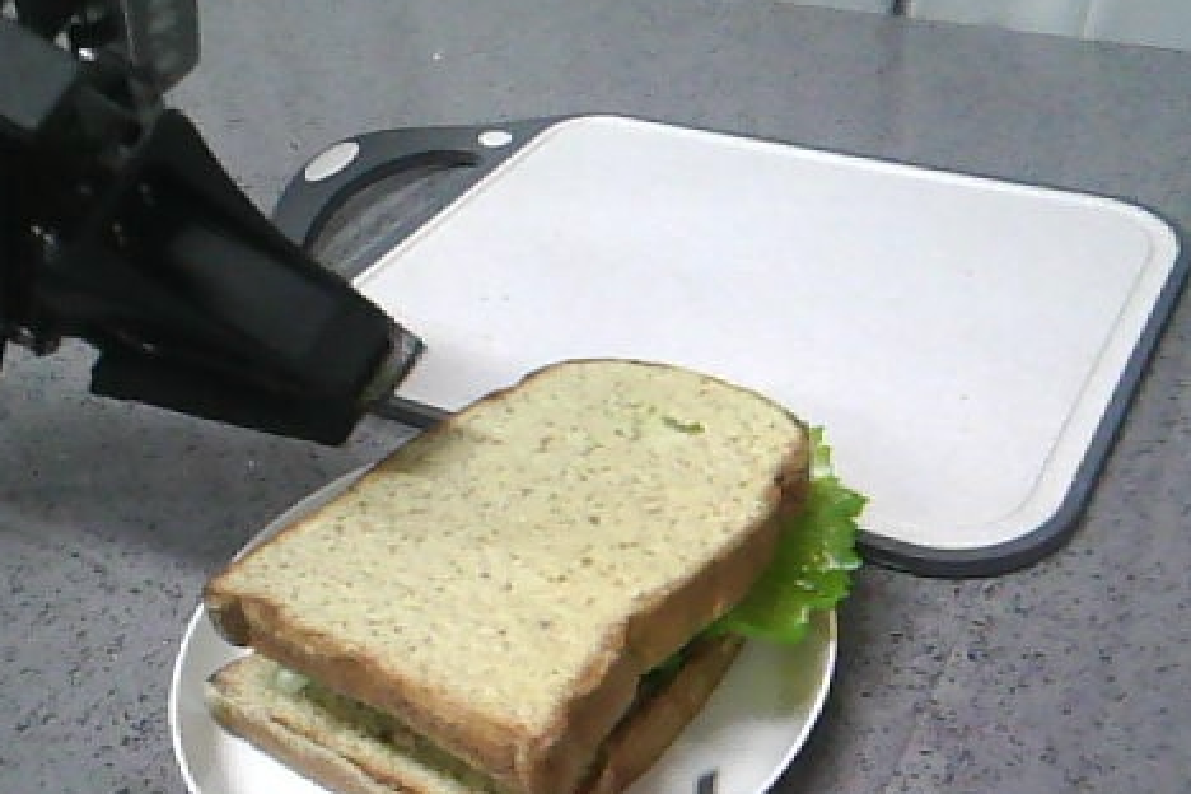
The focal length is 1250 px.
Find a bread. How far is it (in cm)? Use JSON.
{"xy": [477, 609], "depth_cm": 29.6}
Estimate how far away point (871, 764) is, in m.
0.34
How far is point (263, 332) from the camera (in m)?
0.33
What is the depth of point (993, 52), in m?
0.67
